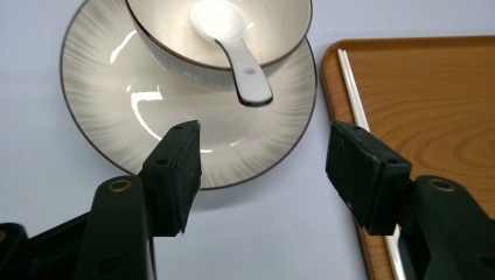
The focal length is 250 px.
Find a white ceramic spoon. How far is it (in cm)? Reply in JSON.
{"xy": [217, 19], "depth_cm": 20.5}
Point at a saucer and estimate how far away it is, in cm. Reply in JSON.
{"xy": [131, 97], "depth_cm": 19.2}
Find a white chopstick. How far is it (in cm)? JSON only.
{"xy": [356, 105], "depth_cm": 23.0}
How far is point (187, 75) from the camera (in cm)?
15.2
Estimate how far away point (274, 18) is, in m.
0.190
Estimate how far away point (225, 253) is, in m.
0.184
